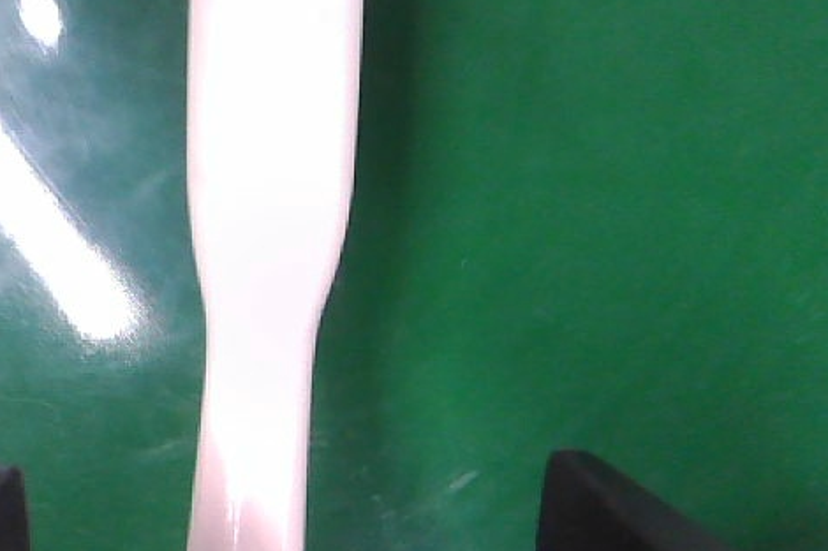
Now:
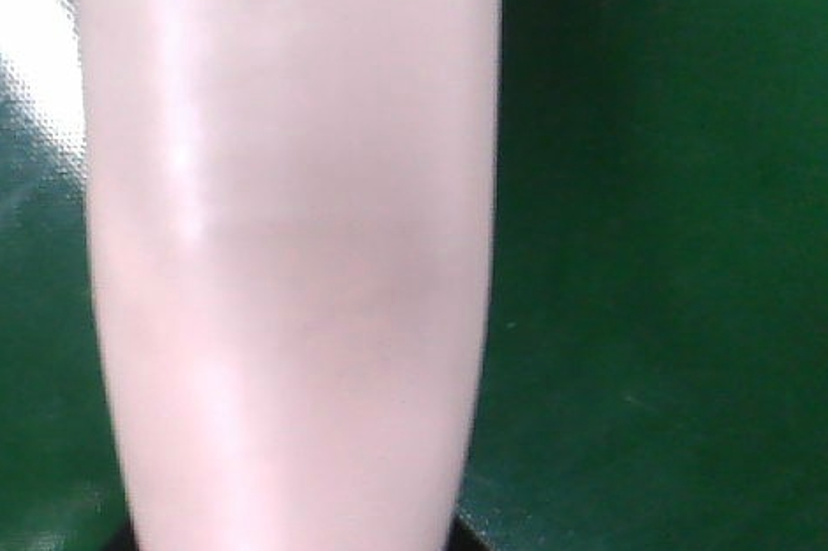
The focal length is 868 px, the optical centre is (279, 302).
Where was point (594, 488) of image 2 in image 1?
[519, 379]
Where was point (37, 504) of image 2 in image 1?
[138, 392]
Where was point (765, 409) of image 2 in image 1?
[625, 325]
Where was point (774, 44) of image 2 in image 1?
[612, 99]
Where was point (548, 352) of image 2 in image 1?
[487, 285]
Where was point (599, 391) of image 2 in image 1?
[520, 312]
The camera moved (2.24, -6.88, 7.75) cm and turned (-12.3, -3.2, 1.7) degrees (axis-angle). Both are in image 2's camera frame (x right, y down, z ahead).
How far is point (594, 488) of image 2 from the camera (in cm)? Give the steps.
Same point in image 1: (519, 379)
Lens distortion: small
With the camera's turn undone = (519, 379) rotated by (12.3, 3.2, -1.7) degrees = (573, 183)
Disparity in y = 183 − 488 = -305 px
Pixels from centre = 183 − 302 = -119 px
Depth = (focal length × move down − pixels from centre × move ahead) / disparity = (868 × (-6.88) − (-119) × 7.75) / (-305) = (-5971.84 − (-922.25)) / (-305) = -5049.59 / (-305) = 16.6 cm
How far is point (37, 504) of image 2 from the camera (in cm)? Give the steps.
Same point in image 1: (138, 392)
Lens distortion: small
With the camera's turn undone = (138, 392) rotated by (12.3, 3.2, -1.7) degrees = (187, 208)
Disparity in y = 208 − 504 = -296 px
Pixels from centre = 208 − 302 = -94 px
Depth = (focal length × move down − pixels from centre × move ahead) / disparity = (868 × (-6.88) − (-94) × 7.75) / (-296) = (-5971.84 − (-728.5)) / (-296) = -5243.34 / (-296) = 17.7 cm
